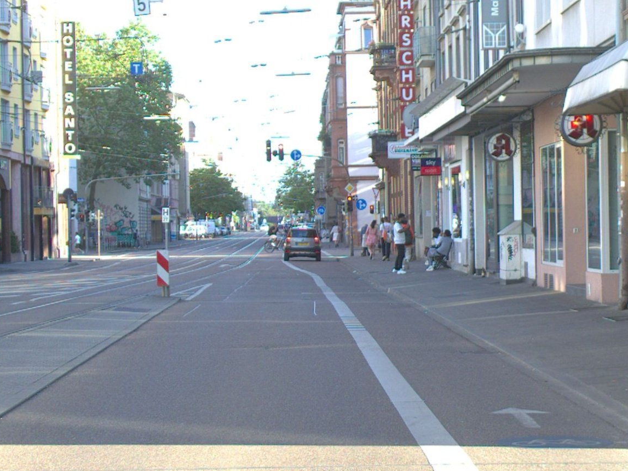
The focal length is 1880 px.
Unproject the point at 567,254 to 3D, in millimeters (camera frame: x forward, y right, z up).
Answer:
(35229, 4768, -355)

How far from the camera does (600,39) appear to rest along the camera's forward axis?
30.7 m

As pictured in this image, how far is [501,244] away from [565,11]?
1487 cm

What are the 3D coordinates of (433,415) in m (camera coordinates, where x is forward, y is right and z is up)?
(14.52, 0.93, -1.39)

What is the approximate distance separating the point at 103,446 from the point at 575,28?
22077 mm

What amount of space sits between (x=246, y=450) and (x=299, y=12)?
48.7 m

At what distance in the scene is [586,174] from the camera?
108 feet

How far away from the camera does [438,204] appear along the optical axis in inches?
2713

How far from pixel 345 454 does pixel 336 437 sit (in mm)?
1039

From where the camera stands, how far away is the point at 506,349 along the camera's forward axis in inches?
879

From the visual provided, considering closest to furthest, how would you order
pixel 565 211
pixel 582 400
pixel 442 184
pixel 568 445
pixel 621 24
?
pixel 568 445 → pixel 582 400 → pixel 621 24 → pixel 565 211 → pixel 442 184

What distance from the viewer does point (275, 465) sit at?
11554mm

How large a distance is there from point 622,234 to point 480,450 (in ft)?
57.4

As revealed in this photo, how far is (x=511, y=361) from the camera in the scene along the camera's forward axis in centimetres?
2060

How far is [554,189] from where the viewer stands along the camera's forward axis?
120ft

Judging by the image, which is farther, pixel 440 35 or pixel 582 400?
pixel 440 35

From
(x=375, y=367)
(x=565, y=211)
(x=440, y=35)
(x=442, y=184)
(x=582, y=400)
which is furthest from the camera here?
(x=442, y=184)

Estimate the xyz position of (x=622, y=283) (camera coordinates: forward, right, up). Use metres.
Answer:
(29.14, 4.79, -0.75)

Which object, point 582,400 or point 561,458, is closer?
point 561,458

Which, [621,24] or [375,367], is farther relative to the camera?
[621,24]

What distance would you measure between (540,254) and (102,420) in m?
25.9

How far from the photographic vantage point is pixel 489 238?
49.6m

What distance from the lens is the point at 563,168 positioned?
3509cm
